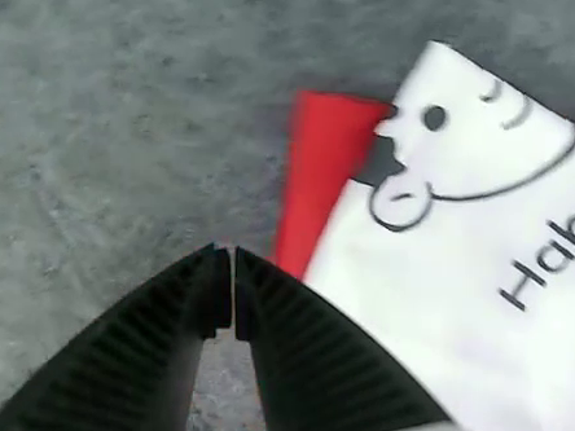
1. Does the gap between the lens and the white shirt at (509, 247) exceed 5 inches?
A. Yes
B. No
A
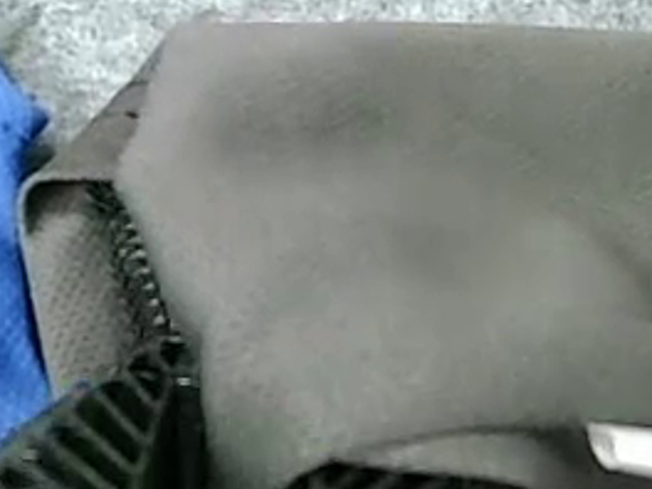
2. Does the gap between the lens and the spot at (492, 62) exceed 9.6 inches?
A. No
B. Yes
A
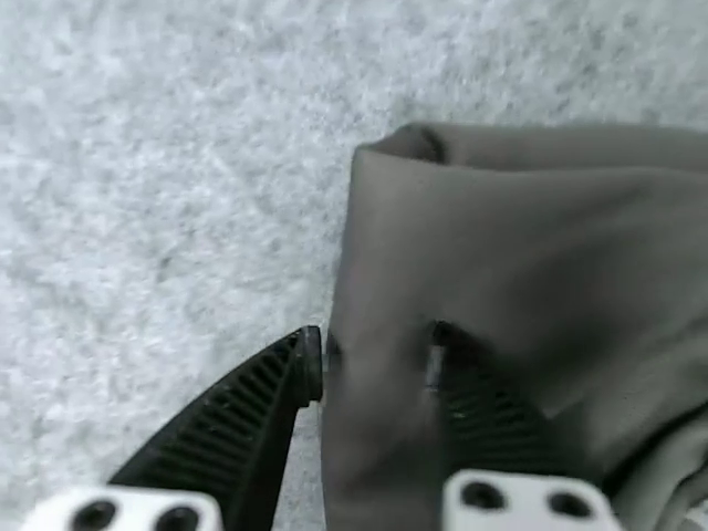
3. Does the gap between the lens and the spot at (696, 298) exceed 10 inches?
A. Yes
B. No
B
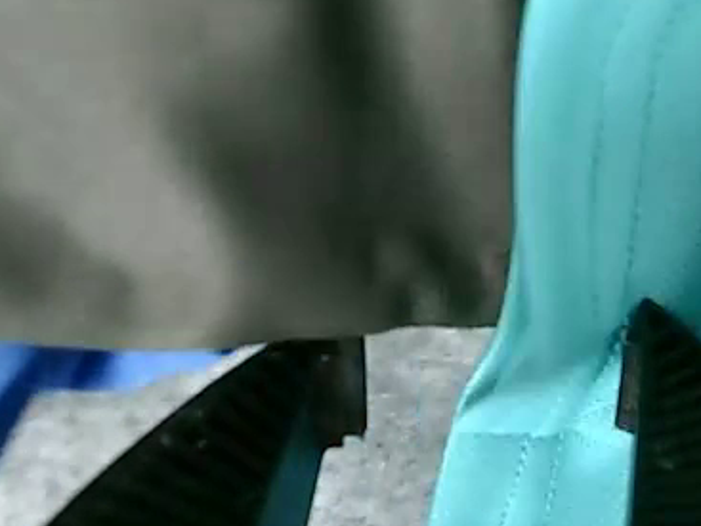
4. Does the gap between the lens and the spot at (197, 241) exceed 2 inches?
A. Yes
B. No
A
